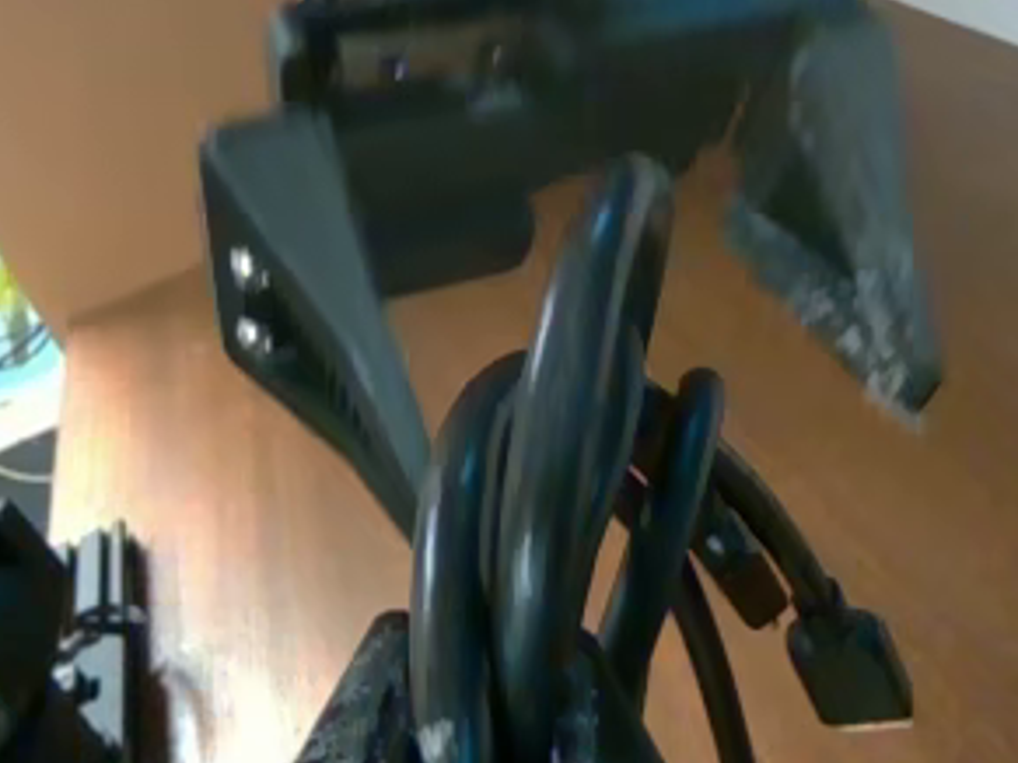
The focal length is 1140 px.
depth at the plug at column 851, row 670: 17.3cm
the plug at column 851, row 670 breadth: 1.4cm
